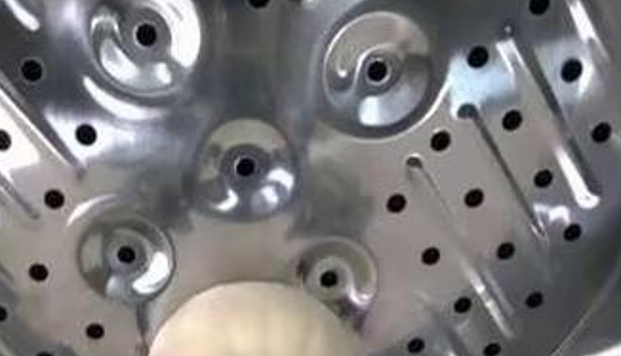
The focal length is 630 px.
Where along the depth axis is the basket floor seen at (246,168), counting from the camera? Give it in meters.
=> 0.210 metres
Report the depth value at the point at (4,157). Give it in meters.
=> 0.194 metres
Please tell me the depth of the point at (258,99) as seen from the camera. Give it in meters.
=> 0.203 metres
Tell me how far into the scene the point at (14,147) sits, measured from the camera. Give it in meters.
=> 0.194 metres
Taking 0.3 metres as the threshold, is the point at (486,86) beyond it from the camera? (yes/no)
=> no
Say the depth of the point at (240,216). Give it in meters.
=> 0.214 metres
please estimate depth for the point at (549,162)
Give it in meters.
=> 0.223 metres
